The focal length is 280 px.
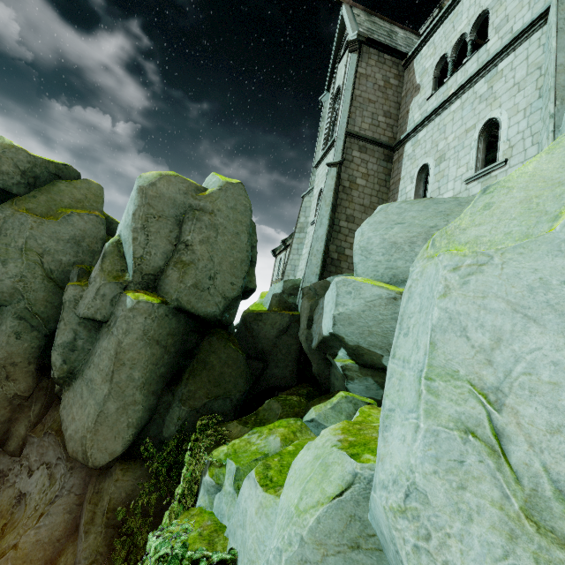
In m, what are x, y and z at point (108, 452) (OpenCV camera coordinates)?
(-4.73, 4.62, 7.67)

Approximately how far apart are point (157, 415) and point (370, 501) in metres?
7.54

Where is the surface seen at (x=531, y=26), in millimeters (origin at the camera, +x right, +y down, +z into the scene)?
(7601, -7844, 8641)

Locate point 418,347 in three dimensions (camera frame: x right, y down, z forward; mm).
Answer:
(1215, 578, 2516)

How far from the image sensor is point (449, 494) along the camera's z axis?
5.91ft

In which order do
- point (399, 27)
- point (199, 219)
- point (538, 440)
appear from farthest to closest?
point (399, 27), point (199, 219), point (538, 440)

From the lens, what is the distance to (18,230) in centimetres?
830

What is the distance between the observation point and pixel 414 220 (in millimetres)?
8367

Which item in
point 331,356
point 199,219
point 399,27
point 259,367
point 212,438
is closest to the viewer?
point 212,438

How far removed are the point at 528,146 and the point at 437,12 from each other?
16.4 metres

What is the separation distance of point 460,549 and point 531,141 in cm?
1043

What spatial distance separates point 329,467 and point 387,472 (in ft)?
5.25

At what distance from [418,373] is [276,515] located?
3.19 meters

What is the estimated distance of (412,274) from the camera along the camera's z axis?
3.15 meters

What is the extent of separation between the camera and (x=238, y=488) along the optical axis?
5.67 m

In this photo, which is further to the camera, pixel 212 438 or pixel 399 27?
pixel 399 27

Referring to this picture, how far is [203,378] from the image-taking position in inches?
345

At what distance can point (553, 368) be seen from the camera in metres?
1.79

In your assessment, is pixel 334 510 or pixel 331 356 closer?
pixel 334 510

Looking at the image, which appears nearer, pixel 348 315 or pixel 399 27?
pixel 348 315

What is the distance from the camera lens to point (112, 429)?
7.64 meters

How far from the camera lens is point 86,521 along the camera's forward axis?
7.27 meters

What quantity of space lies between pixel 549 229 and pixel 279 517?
4.20 metres
